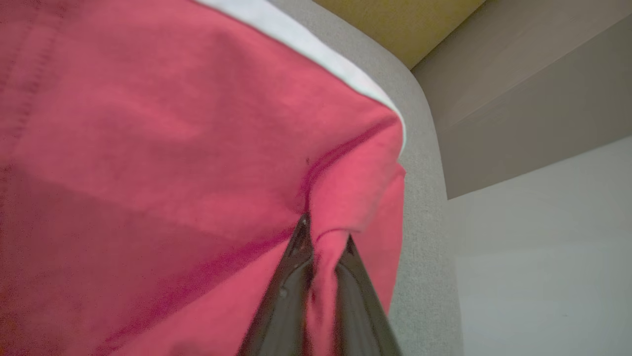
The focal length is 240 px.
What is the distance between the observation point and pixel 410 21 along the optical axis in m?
0.39

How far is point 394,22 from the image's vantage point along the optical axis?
0.39 metres

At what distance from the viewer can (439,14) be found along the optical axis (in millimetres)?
382

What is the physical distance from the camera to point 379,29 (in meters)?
0.40
